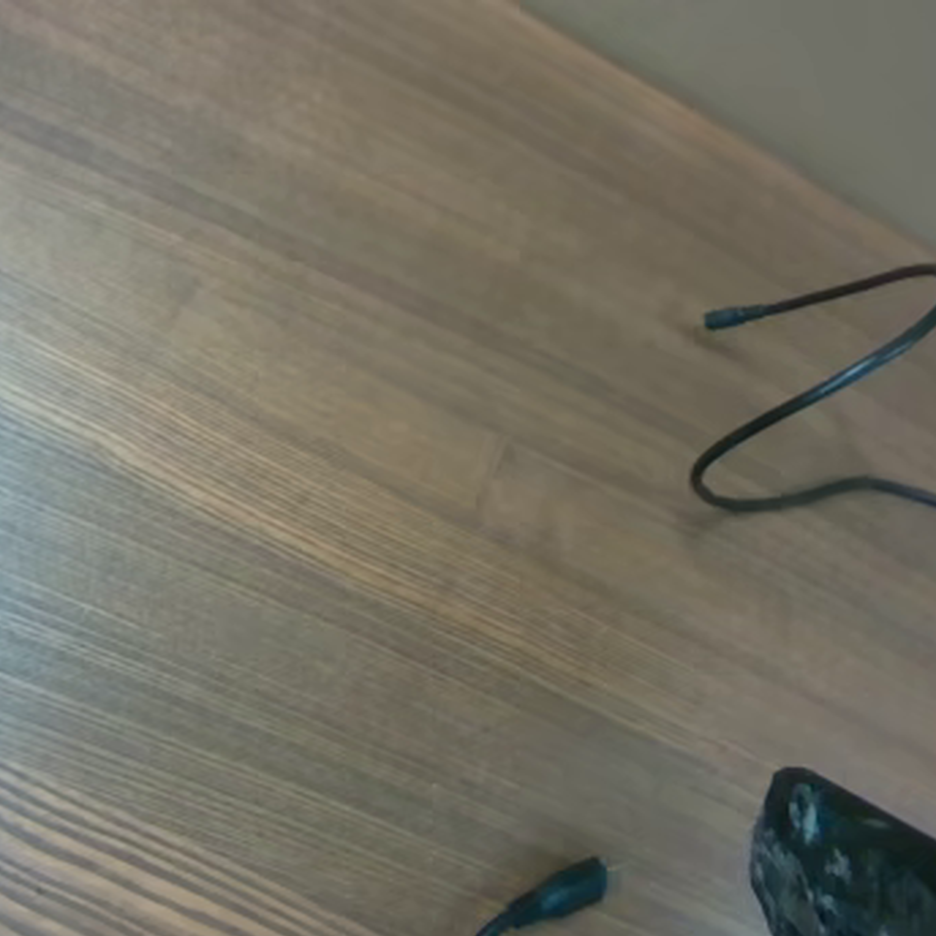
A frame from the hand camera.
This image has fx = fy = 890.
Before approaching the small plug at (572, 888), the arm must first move 9 centimetres to the right and 22 centimetres down.
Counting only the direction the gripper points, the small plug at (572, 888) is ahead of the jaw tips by 17 centimetres.
